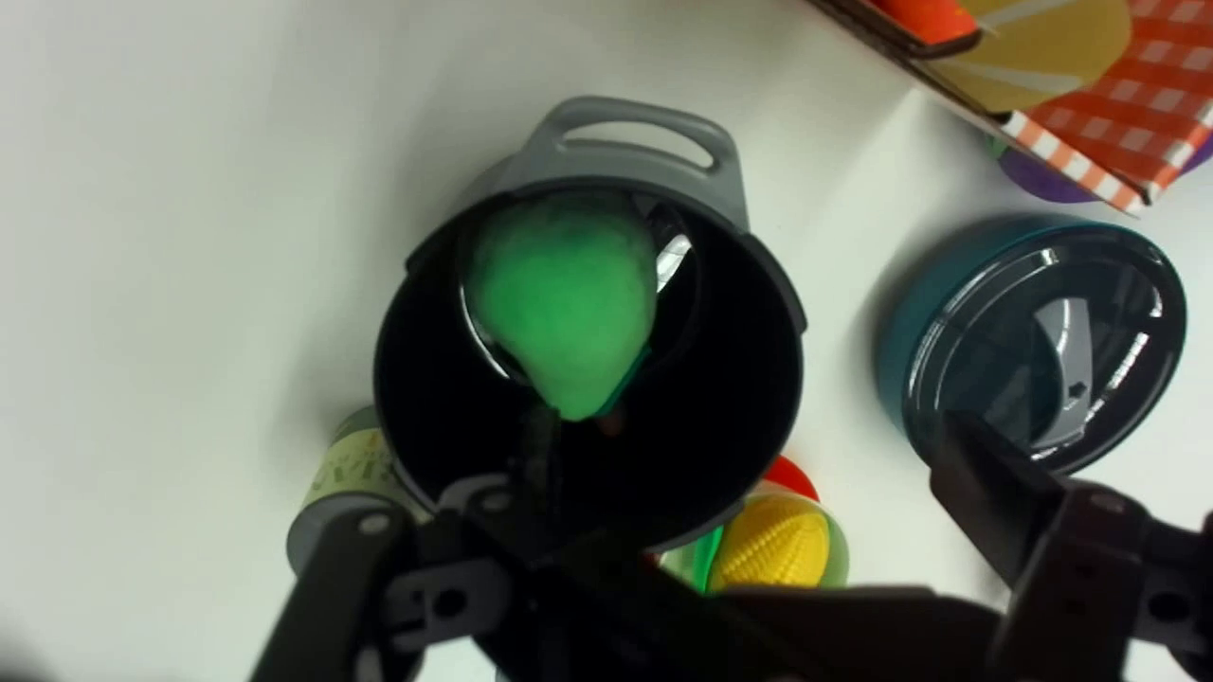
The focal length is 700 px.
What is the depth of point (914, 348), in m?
0.25
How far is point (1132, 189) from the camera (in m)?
0.16
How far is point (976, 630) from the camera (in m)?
0.09
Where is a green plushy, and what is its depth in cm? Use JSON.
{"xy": [562, 271], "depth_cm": 18.4}
